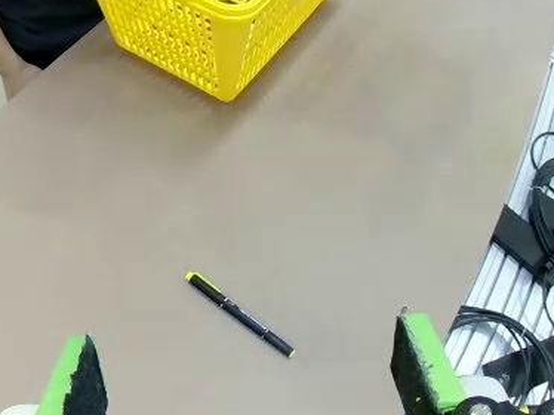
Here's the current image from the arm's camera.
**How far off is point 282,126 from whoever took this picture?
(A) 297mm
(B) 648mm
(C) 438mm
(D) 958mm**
(B) 648mm

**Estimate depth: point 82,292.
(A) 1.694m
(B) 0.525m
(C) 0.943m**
(B) 0.525m

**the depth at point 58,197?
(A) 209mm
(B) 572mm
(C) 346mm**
(B) 572mm

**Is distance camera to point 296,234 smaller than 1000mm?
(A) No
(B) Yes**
(B) Yes

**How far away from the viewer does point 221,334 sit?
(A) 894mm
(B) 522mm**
(B) 522mm

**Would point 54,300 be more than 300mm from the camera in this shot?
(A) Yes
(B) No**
(A) Yes

